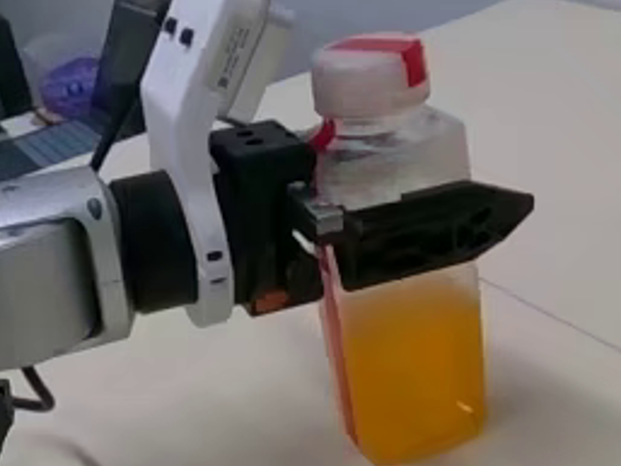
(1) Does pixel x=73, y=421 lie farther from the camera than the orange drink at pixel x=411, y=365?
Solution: yes
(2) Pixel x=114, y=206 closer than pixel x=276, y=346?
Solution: yes
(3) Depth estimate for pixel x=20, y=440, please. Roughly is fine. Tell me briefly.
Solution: The range from the camera to pixel x=20, y=440 is 41 centimetres.
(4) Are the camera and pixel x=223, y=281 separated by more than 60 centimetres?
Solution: no
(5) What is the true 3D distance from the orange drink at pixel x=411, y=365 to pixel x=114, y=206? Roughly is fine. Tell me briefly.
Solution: Pixel x=114, y=206 lies at a distance from the orange drink at pixel x=411, y=365 of about 12 centimetres.
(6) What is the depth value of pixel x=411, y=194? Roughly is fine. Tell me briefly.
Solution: From the viewpoint of this photo, pixel x=411, y=194 is 30 centimetres away.
